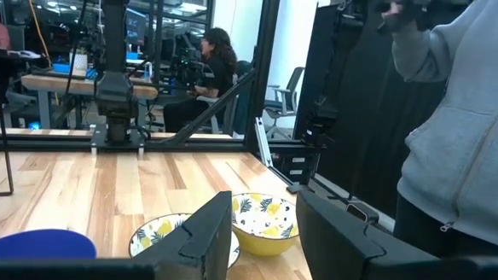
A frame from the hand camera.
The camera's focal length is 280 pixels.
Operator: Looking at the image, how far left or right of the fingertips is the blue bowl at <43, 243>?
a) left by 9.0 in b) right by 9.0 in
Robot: a
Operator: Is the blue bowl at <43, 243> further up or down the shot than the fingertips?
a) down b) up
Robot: a
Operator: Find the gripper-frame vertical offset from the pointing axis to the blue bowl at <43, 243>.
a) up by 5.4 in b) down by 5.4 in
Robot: b
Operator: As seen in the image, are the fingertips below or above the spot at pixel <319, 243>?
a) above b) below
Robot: a
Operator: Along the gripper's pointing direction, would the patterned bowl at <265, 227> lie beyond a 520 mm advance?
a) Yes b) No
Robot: b
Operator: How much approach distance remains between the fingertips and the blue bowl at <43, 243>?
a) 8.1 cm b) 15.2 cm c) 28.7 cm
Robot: b
